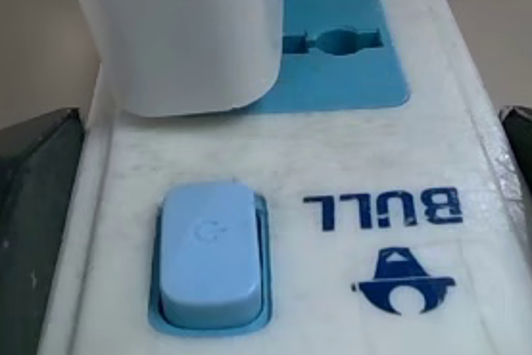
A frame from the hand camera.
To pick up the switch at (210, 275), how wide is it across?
0.011 meters
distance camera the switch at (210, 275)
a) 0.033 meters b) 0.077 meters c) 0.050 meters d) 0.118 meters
b)
